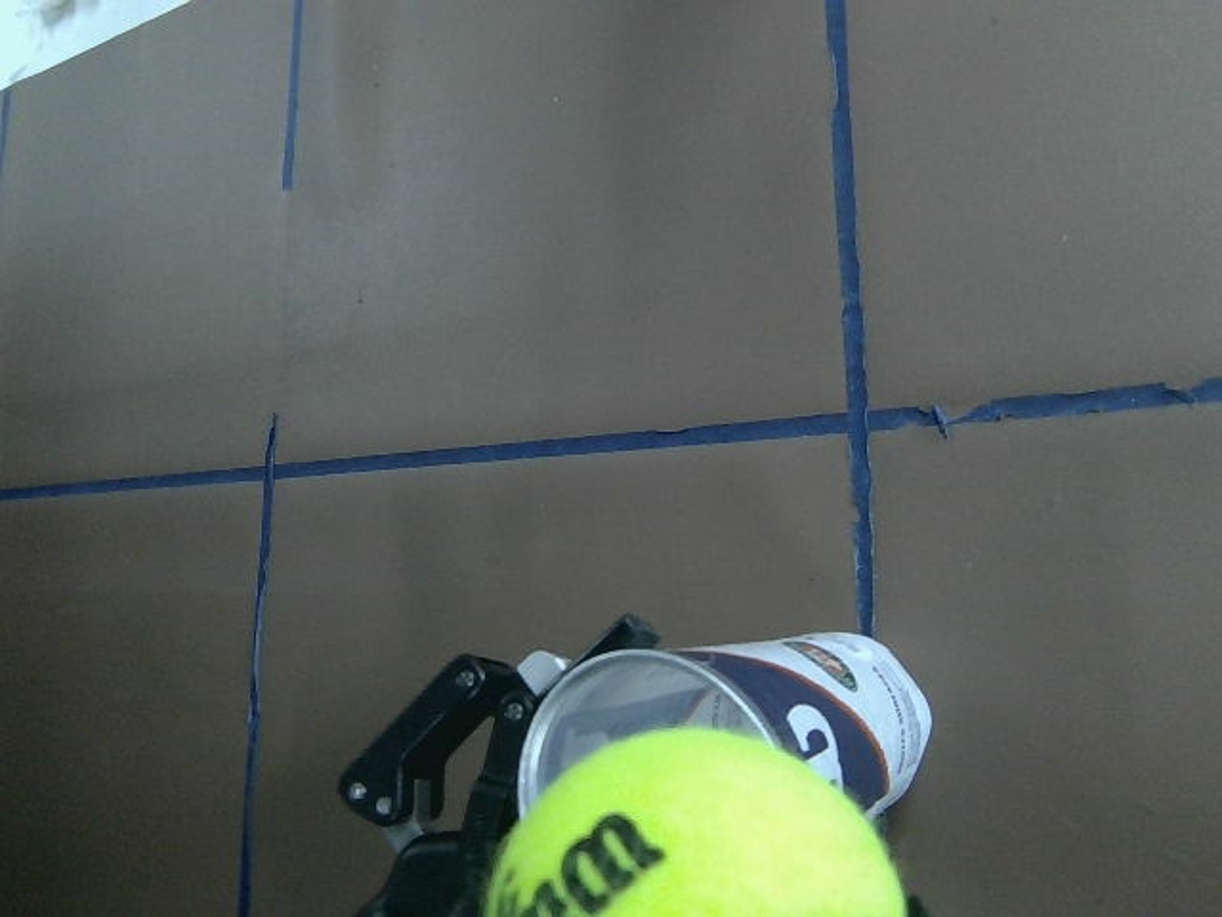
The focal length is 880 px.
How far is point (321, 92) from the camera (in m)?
0.636
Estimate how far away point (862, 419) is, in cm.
41.9
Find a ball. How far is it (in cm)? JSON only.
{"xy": [676, 822], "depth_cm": 12.4}
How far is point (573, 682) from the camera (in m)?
0.248
